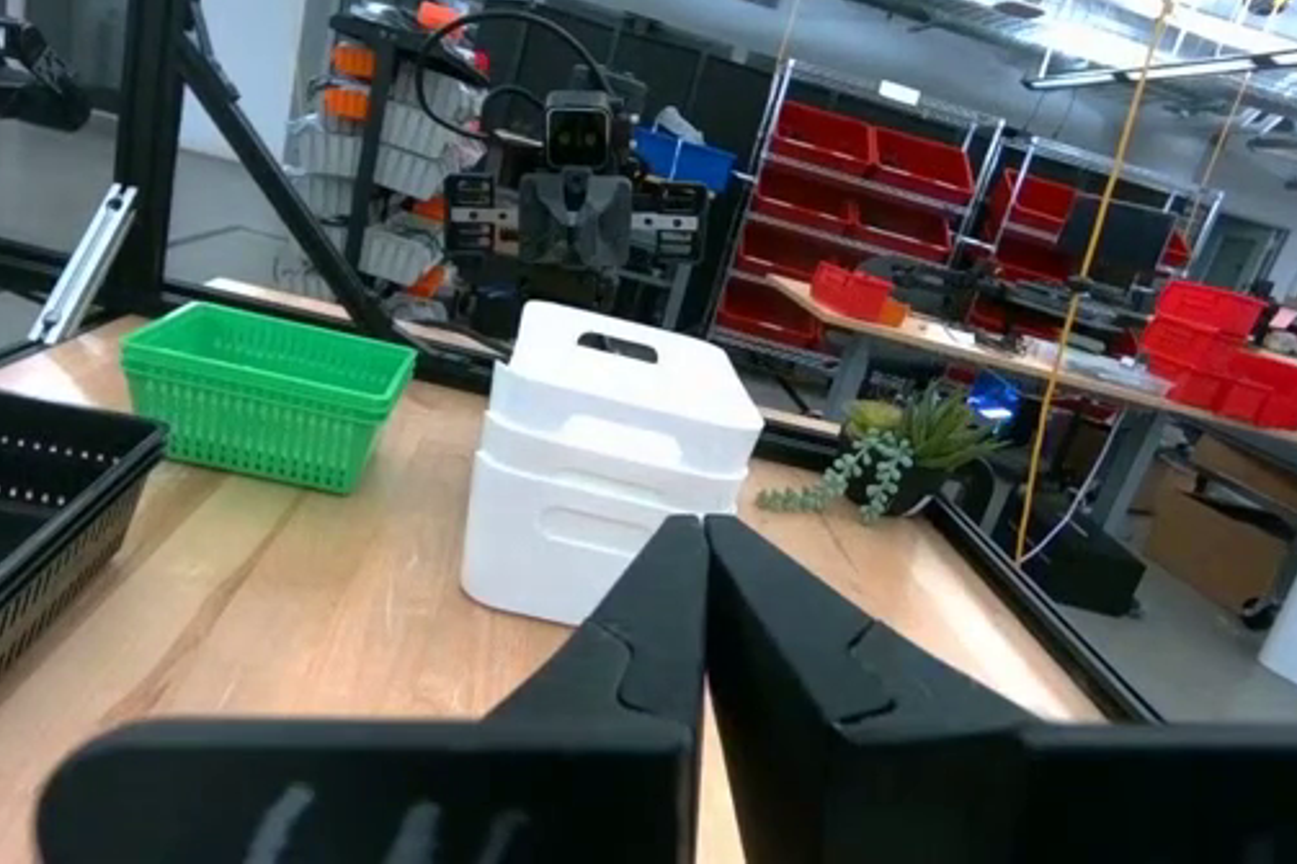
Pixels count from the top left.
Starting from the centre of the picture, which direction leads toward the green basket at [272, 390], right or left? Left
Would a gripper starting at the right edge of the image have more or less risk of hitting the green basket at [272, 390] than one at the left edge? Less
